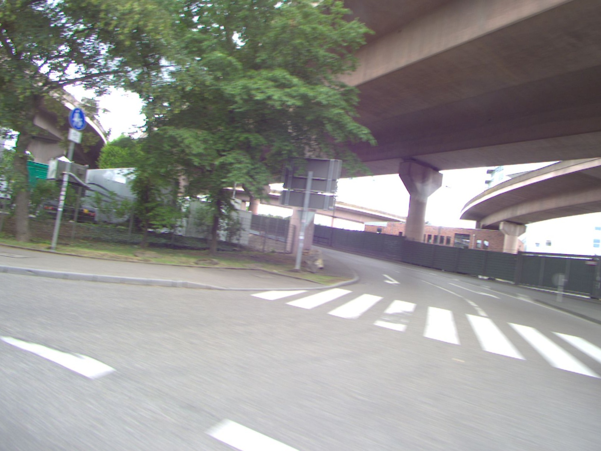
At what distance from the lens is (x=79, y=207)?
16.8 metres

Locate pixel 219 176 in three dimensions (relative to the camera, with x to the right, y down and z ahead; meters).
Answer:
(-3.03, -1.78, 14.23)

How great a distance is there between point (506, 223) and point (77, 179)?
60.9 metres

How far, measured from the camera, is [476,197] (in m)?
63.4

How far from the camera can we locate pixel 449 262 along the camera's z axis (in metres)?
31.9

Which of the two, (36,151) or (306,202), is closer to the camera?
(306,202)

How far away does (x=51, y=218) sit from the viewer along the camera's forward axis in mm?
17152

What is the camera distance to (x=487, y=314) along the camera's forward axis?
10.3 meters

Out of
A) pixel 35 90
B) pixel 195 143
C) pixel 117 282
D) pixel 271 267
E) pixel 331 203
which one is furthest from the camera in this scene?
pixel 271 267

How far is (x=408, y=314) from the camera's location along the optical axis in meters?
8.40

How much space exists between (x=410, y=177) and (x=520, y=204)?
29.2m

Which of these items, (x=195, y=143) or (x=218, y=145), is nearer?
(x=195, y=143)

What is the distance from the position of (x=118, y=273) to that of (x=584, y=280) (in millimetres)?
25686

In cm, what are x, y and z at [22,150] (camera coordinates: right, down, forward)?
(-919, -238, 1280)

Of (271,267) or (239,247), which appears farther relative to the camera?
(239,247)

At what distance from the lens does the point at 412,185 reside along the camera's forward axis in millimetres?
36646

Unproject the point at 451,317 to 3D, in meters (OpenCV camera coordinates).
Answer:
(3.71, 2.17, 8.89)

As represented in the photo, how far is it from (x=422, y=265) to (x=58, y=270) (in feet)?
103

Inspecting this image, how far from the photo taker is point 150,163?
41.7 ft

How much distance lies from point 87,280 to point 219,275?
140 inches

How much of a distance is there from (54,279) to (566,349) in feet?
32.6

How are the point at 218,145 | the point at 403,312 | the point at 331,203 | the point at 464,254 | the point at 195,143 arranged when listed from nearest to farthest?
the point at 403,312
the point at 195,143
the point at 218,145
the point at 331,203
the point at 464,254

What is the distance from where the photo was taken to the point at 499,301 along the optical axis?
46.2 ft
